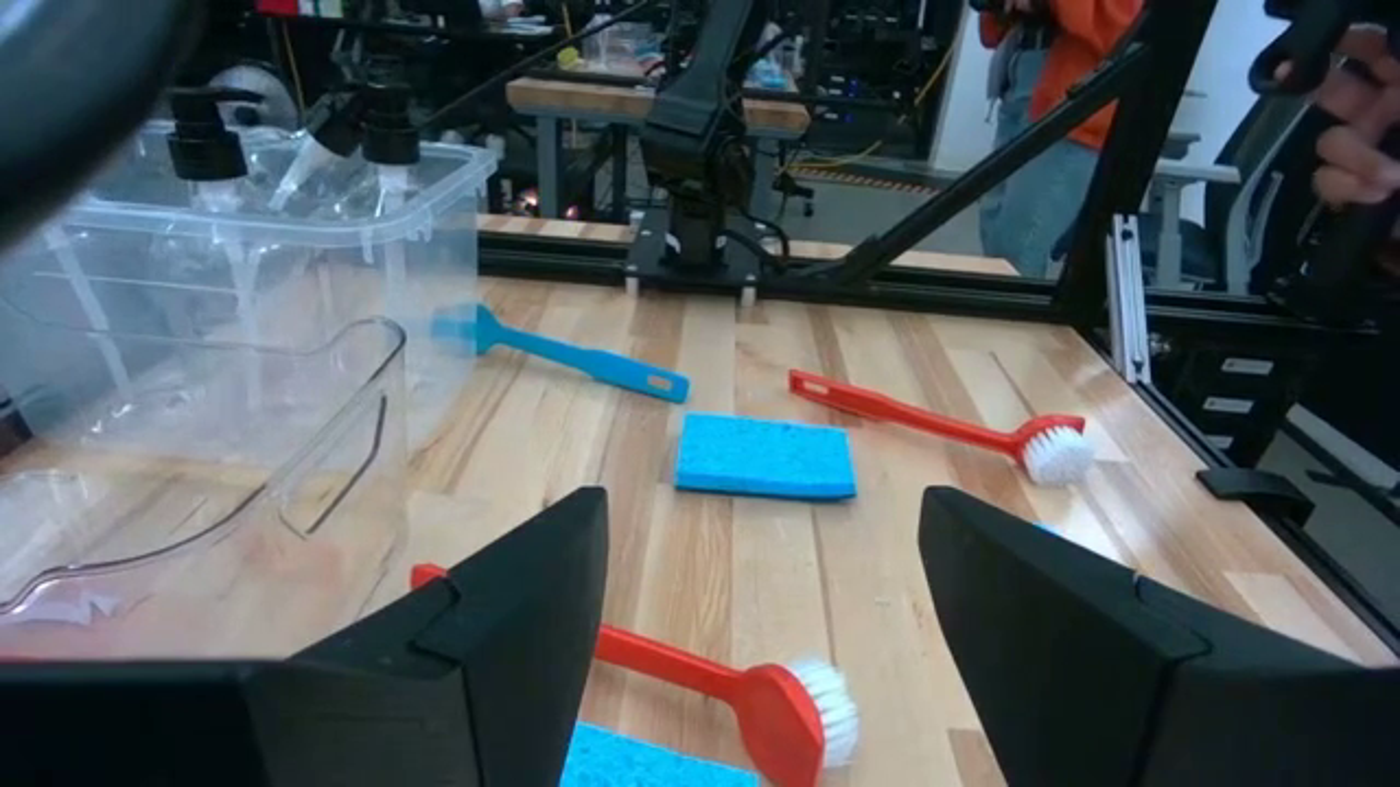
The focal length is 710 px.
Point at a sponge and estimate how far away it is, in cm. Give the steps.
Location: (747, 455)
Endpoints: (680, 450), (852, 464)
Size in the image = √((852 − 680)² + (464 − 450)²) = 173 px
True size ≈ 10.0 cm
Depth = focal length × true size ÷ size in the image = 710 × 10.0 ÷ 173 = 41.0 cm
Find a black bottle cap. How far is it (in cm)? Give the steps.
Location: (206, 149)
Endpoints: (211, 179), (216, 87)
Size in the image = √((216 − 211)² + (179 − 87)²) = 92 px
True size ≈ 4.2 cm
Depth = focal length × true size ÷ size in the image = 710 × 4.2 ÷ 92 = 32.4 cm
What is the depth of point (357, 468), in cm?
27.6
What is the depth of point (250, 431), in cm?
36.9
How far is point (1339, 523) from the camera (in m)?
2.01
